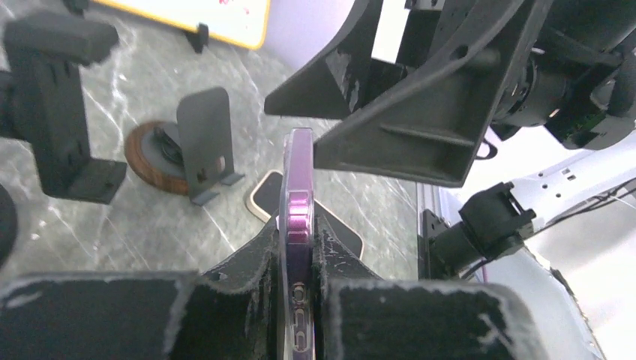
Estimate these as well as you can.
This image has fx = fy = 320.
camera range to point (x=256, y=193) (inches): 14
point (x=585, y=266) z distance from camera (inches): 39
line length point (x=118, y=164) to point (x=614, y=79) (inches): 13
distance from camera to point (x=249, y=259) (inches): 4
